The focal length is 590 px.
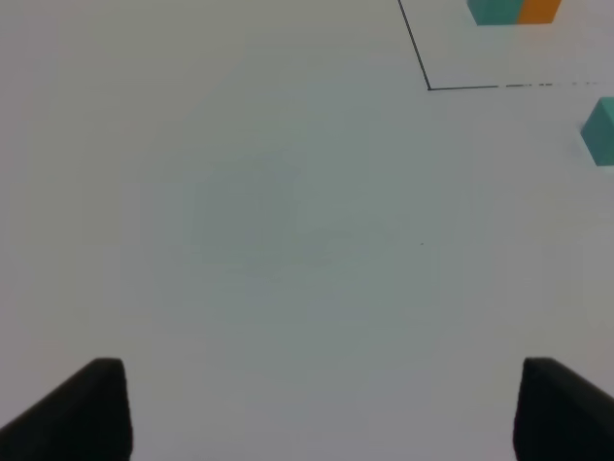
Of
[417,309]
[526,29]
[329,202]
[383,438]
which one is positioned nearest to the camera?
[383,438]

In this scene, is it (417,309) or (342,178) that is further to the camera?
(342,178)

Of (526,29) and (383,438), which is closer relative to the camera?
(383,438)

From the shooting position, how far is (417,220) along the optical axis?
0.44 m

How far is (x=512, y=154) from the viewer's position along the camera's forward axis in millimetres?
495

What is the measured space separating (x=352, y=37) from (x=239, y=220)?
10.07 inches

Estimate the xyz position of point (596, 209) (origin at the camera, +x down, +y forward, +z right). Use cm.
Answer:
(-1.6, 46.0, 22.5)

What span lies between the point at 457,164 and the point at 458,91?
94mm

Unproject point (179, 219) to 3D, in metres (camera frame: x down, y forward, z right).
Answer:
(-0.008, 0.434, -0.094)

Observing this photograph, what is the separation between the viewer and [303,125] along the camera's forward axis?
0.51 metres

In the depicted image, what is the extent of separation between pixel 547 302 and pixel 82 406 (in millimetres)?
362

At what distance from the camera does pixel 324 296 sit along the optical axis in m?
0.40

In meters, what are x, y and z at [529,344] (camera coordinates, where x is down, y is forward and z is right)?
(0.074, 0.381, 0.144)

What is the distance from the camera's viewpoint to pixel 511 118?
0.52m

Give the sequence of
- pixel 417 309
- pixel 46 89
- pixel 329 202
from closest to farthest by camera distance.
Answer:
pixel 417 309
pixel 329 202
pixel 46 89

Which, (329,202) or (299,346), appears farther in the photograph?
(329,202)

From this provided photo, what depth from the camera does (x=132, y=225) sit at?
0.43 m

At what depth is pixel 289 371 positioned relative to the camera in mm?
362

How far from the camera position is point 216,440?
0.33 metres

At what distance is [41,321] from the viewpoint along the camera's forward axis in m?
0.38

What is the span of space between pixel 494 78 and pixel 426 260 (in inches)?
9.14

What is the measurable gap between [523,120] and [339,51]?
0.18 metres

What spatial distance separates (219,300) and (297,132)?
0.17 metres
